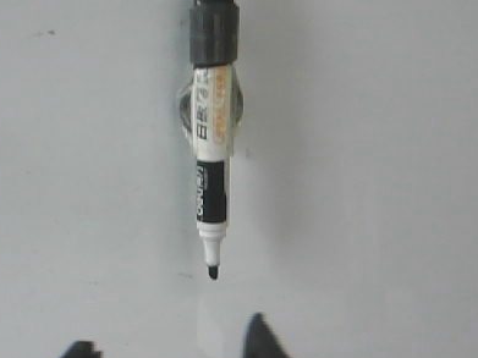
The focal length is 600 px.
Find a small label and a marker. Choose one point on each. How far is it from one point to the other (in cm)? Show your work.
Small label: at (210, 172), depth ≈ 26.3 cm
Marker: at (216, 99), depth ≈ 25.3 cm
Gap across the image ≈ 3.0 cm
Depth gap = 26.3 - 25.3 = 1.0 cm
Distance = √(gap across the image² + depth gap²) = √(3.0² + 1.0²) = 3.2 cm
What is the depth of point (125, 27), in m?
0.26
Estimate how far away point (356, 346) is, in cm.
34.2
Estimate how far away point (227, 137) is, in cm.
26.0
